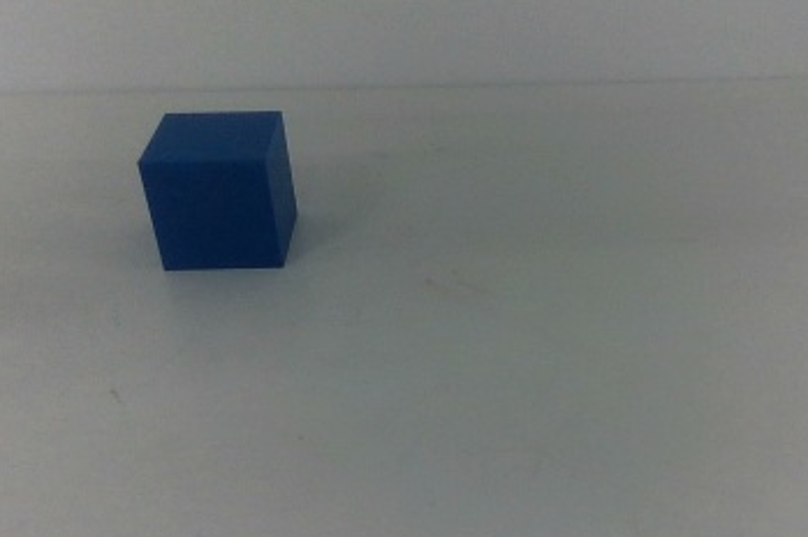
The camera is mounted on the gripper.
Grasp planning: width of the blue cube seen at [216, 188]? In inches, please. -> 2.5 inches
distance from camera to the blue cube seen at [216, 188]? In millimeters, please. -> 433 millimeters
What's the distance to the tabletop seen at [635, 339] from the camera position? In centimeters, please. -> 41.4 centimeters
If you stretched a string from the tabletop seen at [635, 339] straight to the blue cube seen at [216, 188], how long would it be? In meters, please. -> 0.182 meters
